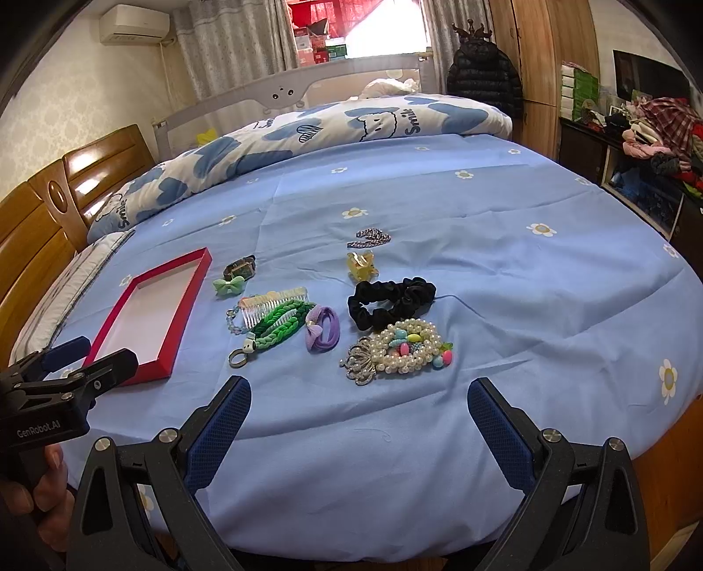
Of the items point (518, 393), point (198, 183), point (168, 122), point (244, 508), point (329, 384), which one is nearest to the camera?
point (244, 508)

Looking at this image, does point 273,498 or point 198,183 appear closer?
point 273,498

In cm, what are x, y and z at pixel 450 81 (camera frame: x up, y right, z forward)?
(175.6, 74.1, 153.5)

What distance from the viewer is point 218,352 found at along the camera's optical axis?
0.908 feet

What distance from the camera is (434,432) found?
0.581 feet

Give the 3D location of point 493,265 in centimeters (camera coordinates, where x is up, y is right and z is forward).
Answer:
(4.7, 17.4, 31.2)

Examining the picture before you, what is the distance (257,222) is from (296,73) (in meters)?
1.384

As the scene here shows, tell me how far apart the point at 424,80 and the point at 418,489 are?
1.928 metres

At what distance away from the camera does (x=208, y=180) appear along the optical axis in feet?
2.864

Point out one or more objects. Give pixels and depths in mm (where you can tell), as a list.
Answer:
- black scrunchie (390,302)
- green braided keychain (273,327): 286 mm
- crown brooch (404,346): 225 mm
- purple bow tie (323,330)
- red shallow box (189,299): 351 mm

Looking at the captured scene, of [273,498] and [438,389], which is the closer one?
[273,498]

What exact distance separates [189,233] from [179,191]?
1.491 ft

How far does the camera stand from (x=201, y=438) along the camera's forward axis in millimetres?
66

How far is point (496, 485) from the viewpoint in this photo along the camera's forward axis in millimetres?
136

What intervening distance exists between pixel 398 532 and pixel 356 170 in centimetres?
75.6

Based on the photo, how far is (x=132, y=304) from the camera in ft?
1.320

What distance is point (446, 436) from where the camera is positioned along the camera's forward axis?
0.569 feet

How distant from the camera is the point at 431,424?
0.601ft
